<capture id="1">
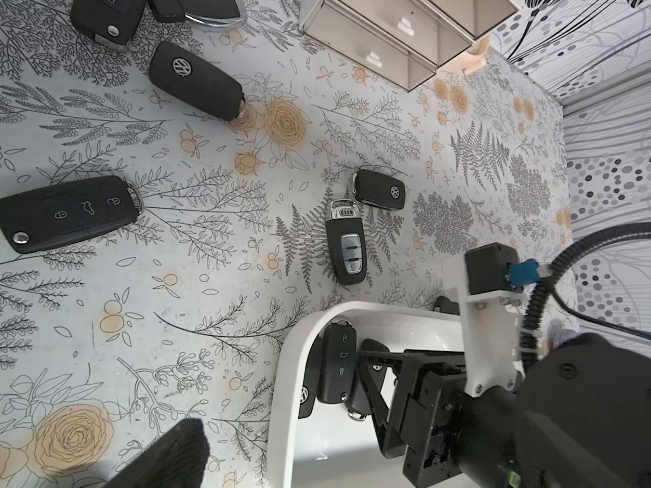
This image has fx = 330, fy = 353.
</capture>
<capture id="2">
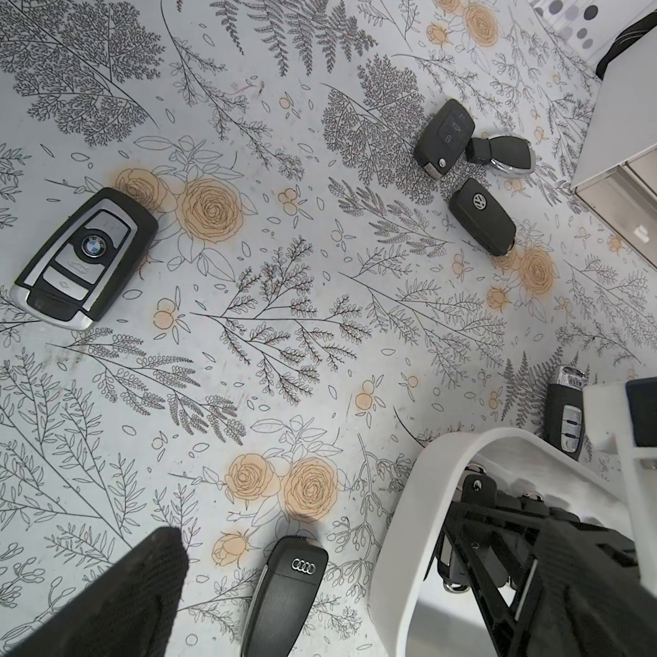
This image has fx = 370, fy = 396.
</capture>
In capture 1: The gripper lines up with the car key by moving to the left.
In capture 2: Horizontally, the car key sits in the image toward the right.
